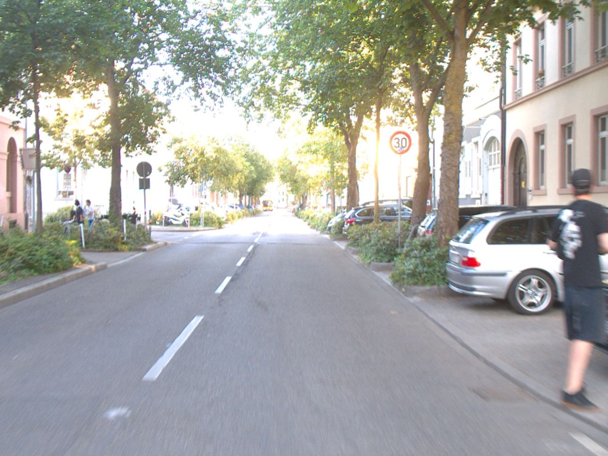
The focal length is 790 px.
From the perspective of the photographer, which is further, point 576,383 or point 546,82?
point 546,82

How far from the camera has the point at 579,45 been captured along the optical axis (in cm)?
2319

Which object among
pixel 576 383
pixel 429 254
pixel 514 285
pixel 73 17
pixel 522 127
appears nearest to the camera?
pixel 576 383

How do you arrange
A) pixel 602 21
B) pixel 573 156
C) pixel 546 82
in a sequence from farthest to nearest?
pixel 546 82 → pixel 573 156 → pixel 602 21

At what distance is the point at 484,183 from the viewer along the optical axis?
34.6 meters

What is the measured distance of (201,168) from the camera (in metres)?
54.3

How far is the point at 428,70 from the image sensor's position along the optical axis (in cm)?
1999

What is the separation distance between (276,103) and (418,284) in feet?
87.4

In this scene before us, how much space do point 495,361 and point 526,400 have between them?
1533mm

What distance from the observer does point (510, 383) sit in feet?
24.8

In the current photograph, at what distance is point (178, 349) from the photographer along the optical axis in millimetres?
8587

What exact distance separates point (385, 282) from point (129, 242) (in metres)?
11.6

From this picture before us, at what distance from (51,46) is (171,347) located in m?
12.3

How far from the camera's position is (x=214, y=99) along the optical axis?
30.2 metres

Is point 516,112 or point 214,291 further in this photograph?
point 516,112

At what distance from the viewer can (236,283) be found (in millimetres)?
15824

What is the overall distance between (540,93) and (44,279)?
18.0 metres

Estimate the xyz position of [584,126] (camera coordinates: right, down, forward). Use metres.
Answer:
(8.21, -2.82, 23.08)

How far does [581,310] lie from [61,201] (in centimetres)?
4858

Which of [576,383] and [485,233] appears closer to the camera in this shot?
[576,383]

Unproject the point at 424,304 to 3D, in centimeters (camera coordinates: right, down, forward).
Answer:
(194, 118, 1283)

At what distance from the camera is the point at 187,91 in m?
30.7

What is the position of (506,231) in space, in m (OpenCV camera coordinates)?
(3.23, 0.04, 12.61)
